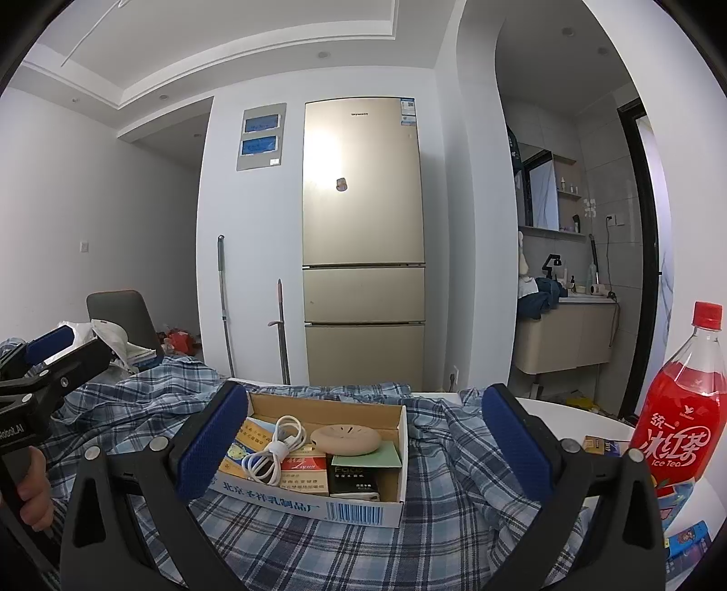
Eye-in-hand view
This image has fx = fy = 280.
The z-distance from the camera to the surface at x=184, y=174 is 9.3 ft.
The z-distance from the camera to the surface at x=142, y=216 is 7.5 ft.
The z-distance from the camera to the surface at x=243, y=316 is 5.7 ft.
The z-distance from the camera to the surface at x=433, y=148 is 5.2 ft.
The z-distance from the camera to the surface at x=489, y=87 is 3.5 ft.
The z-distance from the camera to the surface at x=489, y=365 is 4.2 ft.
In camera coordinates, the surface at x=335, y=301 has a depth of 3.9 ft.
